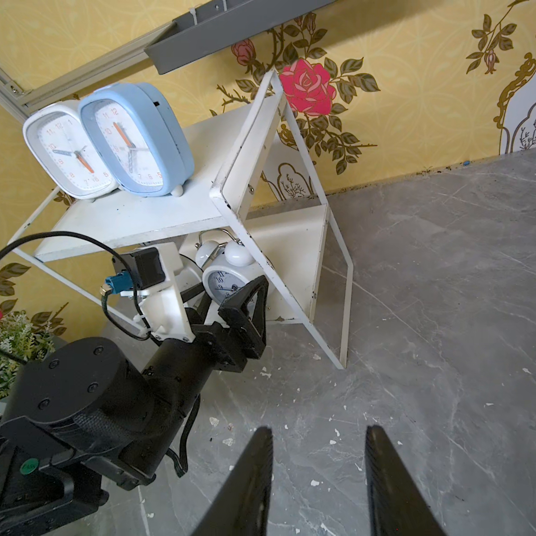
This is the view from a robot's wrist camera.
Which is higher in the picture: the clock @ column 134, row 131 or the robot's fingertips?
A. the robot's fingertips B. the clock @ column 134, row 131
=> B
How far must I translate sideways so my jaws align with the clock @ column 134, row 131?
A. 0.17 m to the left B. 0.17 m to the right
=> A
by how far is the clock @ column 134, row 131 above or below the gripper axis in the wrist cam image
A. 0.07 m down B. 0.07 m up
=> B
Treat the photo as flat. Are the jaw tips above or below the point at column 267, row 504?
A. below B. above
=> B
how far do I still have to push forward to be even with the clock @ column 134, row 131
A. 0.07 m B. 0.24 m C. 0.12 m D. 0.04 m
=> B
